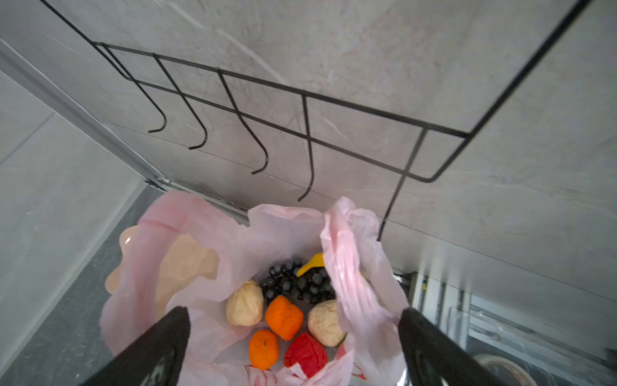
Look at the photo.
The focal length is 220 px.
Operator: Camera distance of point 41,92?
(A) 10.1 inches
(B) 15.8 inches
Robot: (B) 15.8 inches
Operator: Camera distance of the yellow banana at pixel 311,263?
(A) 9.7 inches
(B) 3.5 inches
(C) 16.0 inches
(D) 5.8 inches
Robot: (C) 16.0 inches
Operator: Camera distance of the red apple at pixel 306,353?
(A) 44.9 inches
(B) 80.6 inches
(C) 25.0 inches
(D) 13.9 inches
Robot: (D) 13.9 inches
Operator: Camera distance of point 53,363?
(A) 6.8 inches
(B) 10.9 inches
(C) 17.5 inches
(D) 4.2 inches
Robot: (C) 17.5 inches
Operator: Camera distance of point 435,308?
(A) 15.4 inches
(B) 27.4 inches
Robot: (A) 15.4 inches
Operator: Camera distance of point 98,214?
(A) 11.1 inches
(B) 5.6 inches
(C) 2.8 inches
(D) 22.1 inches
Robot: (D) 22.1 inches
